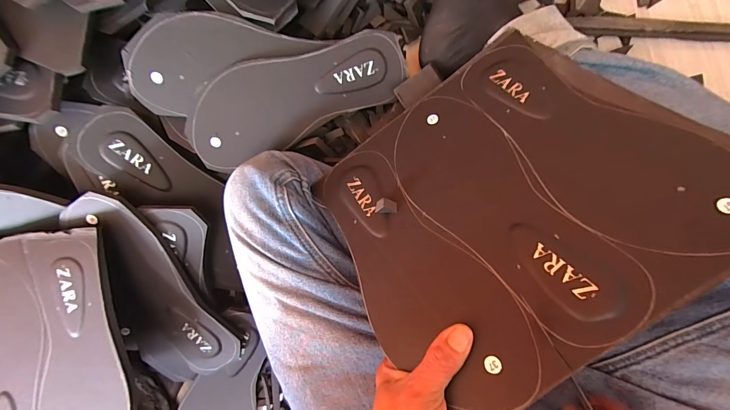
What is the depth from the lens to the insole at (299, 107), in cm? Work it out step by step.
Opposite edges: (191, 136), (401, 47)
Actual size across the line of sight ~ 25.3 cm
Size in pixels = sqrt((401 - 191)**2 + (136 - 47)**2) = 228 px
Focal length ~ 340 px
Distance from the camera = focal length * actual size / size in pixels = 340 * 25.3 / 228 = 37.7 cm
